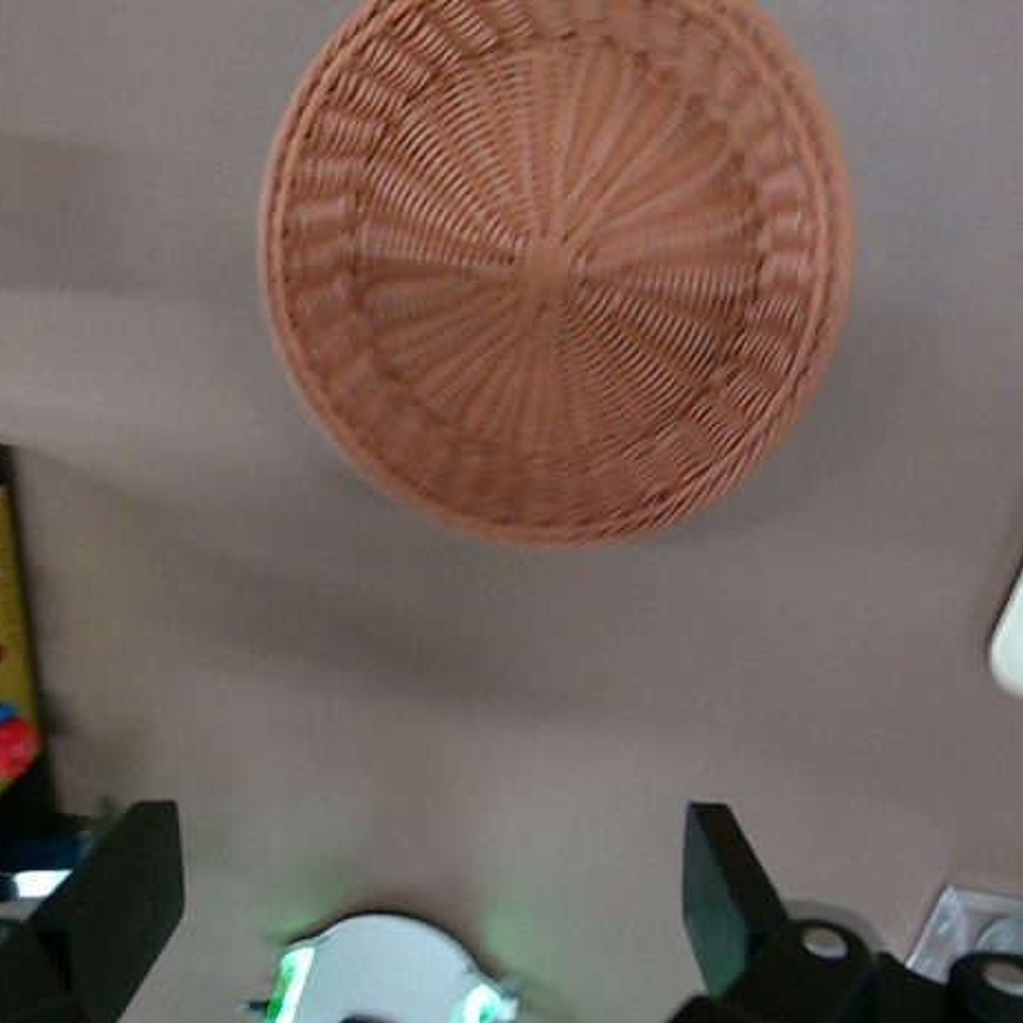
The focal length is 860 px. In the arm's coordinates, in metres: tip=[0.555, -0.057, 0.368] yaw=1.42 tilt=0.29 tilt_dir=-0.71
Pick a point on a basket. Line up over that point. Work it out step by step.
Basket: pixel (553, 252)
Spot straight below the gripper: (574, 384)
Error right in the picture: about -0.013 m
Error up in the picture: about 0.072 m
Picture right, in the arm's axes = (cos(yaw), sin(yaw)) = (cos(1.42), sin(1.42)) = (0.150, 0.989)
Picture up, in the arm's axes = (-sin(yaw), cos(yaw)) = (-0.989, 0.150)
Move = error right * picture right + error up * picture up = -0.013 * (0.150, 0.989) + 0.072 * (-0.989, 0.150) = (-0.073, -0.002) m
Goal = tip + move = (0.555, -0.057) + (-0.073, -0.002) = (0.482, -0.059) m
Length of the move = sqrt((-0.073)^2 + (-0.002)^2) = 0.073 m
Lined up before moving (within 0.02 m)? 0.073 >= 0.02, so no
